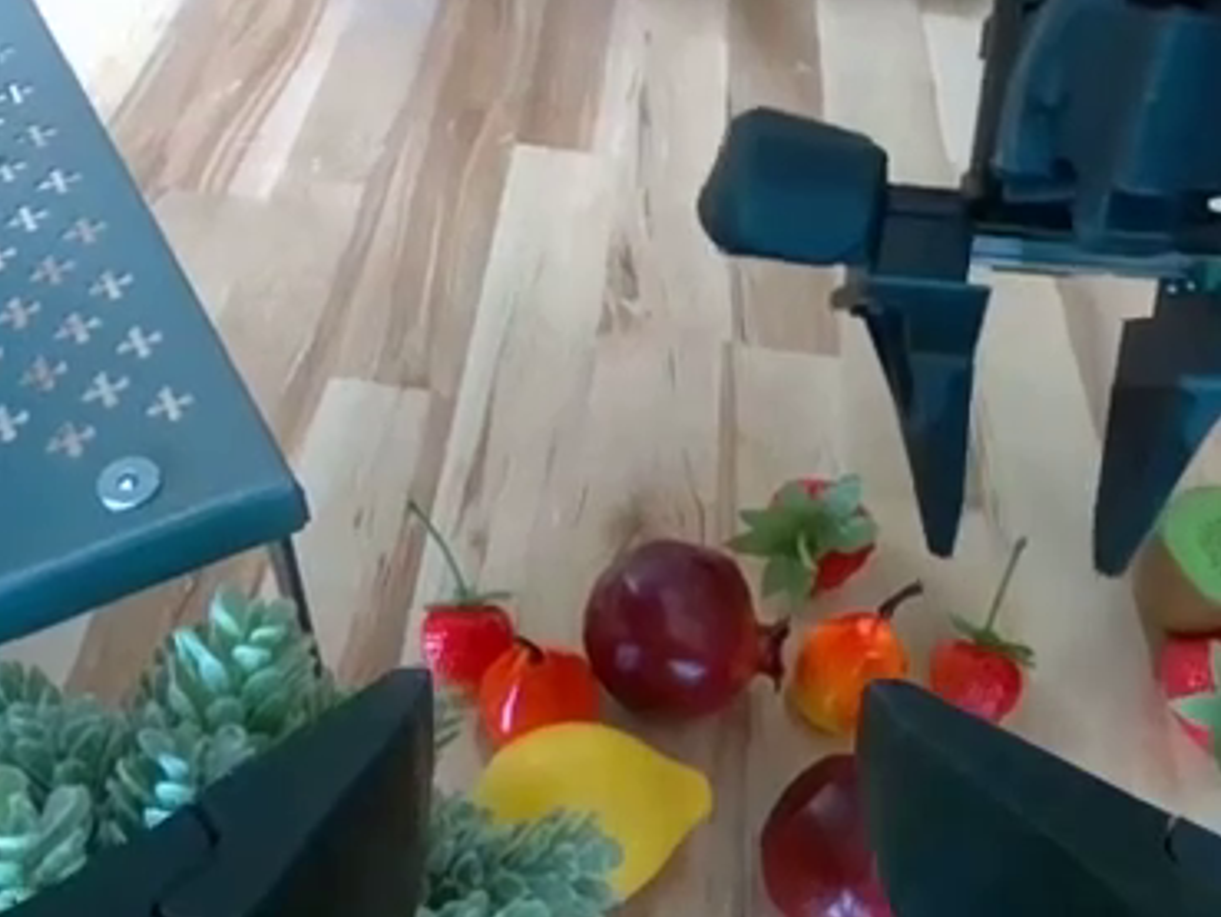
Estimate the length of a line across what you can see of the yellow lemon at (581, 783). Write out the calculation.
True size ≈ 4.7 cm
Edge pixels: (517, 741), (678, 847)
Size in the image = √((678 - 517)² + (847 - 741)²) = 193 px
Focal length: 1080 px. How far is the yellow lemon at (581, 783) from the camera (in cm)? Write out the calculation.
Distance = focal length × true size / size in the image = 1080 × 4.7 / 193 = 26.3 cm
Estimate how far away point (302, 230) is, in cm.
41.8
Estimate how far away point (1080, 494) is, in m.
0.367
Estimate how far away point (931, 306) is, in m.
0.268
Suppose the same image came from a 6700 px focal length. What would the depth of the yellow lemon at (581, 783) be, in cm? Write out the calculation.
Distance = focal length × true size / size in the image = 6700 × 4.7 / 193 = 163.2 cm
